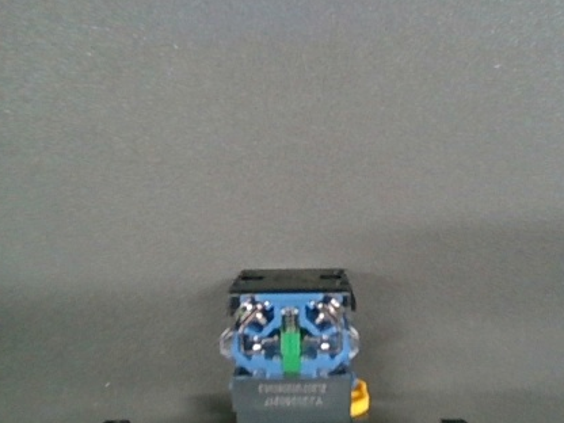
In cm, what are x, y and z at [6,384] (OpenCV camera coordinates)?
(-9.1, 5.7, 17.4)

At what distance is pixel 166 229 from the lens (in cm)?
16.5

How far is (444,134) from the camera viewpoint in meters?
0.16

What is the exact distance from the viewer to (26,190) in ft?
0.54

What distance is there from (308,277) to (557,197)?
81mm

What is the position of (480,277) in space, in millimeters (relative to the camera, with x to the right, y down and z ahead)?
(63, 21, 162)

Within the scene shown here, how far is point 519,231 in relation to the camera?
0.16 metres

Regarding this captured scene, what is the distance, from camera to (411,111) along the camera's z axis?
0.515 ft

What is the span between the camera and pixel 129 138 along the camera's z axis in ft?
0.53

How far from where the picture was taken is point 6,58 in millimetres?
161

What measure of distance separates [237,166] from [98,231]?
48mm

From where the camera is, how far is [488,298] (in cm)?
16.3

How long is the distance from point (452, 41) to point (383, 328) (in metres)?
0.09

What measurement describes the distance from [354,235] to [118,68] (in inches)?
3.37

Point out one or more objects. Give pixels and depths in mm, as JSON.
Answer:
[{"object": "yellow button", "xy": [290, 401], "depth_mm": 143}]
